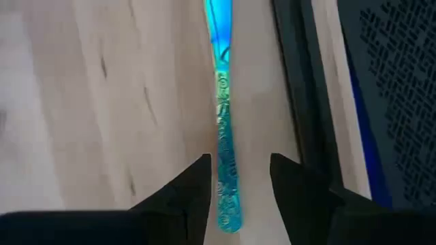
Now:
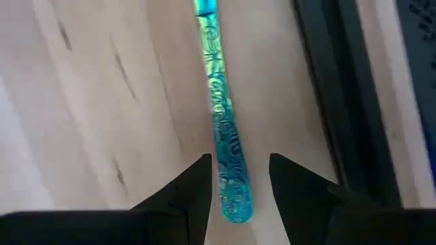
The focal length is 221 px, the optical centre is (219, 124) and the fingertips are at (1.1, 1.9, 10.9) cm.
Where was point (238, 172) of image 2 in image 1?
[233, 190]
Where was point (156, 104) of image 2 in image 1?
[171, 127]
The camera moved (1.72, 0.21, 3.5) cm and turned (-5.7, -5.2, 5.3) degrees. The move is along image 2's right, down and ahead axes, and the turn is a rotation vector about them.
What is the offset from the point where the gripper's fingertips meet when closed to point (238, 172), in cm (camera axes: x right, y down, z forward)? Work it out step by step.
Same point in image 1: (233, 190)
Lens distortion: small
Corrected for the turn = (233, 190) rotated by (5.7, 5.2, -5.3) degrees = (258, 165)
Parallax in x = 258 - 238 = 20 px
Pixels from centre = 258 - 219 = 39 px
Depth = (focal length * move right - pixels from centre * move ahead) / parallax = (221 * 1.72 - 39 * 3.5) / 20 = (380.12 - 136.5) / 20 = 243.62 / 20 = 12.2 cm
Right of the camera = (x - centre x) * depth / focal length = (238 - 219) * 12.2 / 221 = 1.0 cm
Down from the camera = (y - centre y) * depth / focal length = (172 - 124) * 12.2 / 221 = 2.6 cm
From the fingertips = (right, down, depth) - fingertips = (1.0, 2.6, 12.2) - (1.1, 1.9, 10.9) = (-0.1, 0.7, 1.3) cm
Between the fingers? maybe
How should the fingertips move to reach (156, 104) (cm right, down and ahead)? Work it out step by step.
Same point in image 1: (171, 127)
Lens distortion: small
Corrected for the turn = (171, 127) rotated by (5.7, 5.2, -5.3) degrees = (191, 109)
Parallax in x = 191 - 156 = 35 px
Pixels from centre = 191 - 219 = -28 px
Depth = (focal length * move right - pixels from centre * move ahead) / parallax = (221 * 1.72 - (-28) * 3.5) / 35 = (380.12 - (-98)) / 35 = 478.12 / 35 = 13.7 cm
Right of the camera = (x - centre x) * depth / focal length = (156 - 219) * 13.7 / 221 = -3.9 cm
Down from the camera = (y - centre y) * depth / focal length = (104 - 124) * 13.7 / 221 = -1.2 cm
From the fingertips = (right, down, depth) - fingertips = (-3.9, -1.2, 13.7) - (1.1, 1.9, 10.9) = (-5.0, -3.1, 2.8) cm
Between the fingers? no
